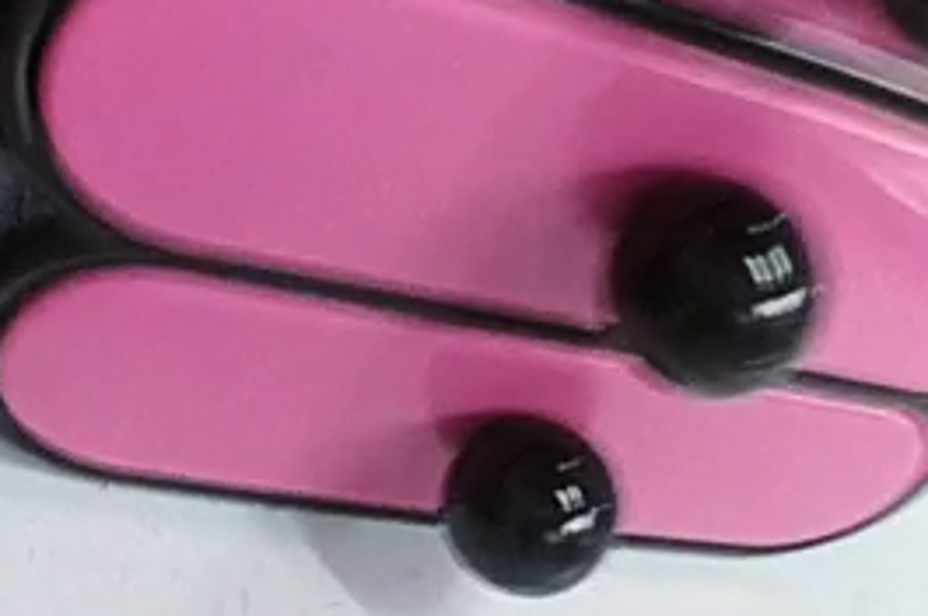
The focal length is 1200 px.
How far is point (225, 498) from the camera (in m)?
0.210
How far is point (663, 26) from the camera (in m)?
0.142
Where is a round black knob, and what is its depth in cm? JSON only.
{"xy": [527, 484], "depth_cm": 18.9}
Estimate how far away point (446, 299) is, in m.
0.174
